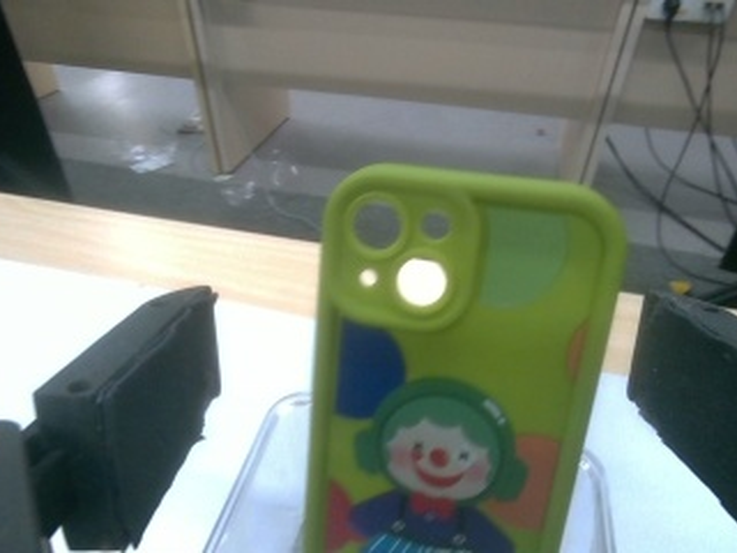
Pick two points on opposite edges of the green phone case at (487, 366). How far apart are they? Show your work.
Physical size: about 7.5 cm
Endpoints: (316, 356), (597, 374)
Size in pixels = sqrt((597 - 316)^2 + (374 - 356)^2) = 282 px
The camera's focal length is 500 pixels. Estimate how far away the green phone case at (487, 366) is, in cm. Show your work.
Distance = focal length * physical size / size in pixels = 500 * 7.5 / 282 = 13.3 cm
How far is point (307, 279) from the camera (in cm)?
34.2
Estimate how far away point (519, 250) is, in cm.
12.5
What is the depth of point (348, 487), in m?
0.151
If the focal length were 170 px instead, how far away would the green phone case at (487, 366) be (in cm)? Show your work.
Distance = focal length * physical size / size in pixels = 170 * 7.5 / 282 = 4.5 cm
